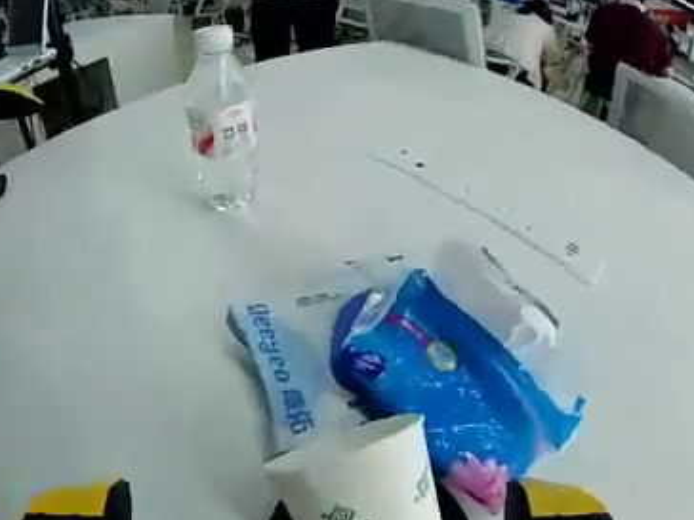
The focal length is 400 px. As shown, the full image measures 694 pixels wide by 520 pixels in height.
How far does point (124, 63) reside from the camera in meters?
1.698

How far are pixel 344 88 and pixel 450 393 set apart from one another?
0.611 m

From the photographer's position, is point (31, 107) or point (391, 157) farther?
point (391, 157)

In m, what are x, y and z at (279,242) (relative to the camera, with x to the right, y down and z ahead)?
(-0.060, -0.016, 0.356)

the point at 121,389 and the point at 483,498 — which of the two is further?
the point at 121,389

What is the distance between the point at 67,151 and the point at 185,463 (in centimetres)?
53.4

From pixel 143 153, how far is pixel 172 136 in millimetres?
54

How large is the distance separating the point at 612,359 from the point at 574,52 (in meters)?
2.891

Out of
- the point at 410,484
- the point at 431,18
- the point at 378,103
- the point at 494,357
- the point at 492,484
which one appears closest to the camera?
the point at 410,484

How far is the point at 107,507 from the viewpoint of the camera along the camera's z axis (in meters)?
0.067

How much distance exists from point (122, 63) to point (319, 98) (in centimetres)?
171.0

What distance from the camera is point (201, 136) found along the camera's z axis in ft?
1.079

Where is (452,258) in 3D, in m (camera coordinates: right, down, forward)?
(0.058, -0.002, 0.217)

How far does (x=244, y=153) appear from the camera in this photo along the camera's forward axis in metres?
0.349

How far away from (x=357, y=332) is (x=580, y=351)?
7.95 inches

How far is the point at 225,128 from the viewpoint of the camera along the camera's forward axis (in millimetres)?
323

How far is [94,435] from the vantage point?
20.8 centimetres

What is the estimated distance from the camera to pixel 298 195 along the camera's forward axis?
413mm

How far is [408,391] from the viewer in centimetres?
20.6

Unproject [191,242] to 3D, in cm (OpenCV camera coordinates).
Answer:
(-14.1, -1.8, 35.0)

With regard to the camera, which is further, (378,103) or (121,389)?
(378,103)

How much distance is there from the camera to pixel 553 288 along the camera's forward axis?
34.2 cm

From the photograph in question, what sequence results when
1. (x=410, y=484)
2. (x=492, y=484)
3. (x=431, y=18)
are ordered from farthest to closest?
1. (x=431, y=18)
2. (x=492, y=484)
3. (x=410, y=484)
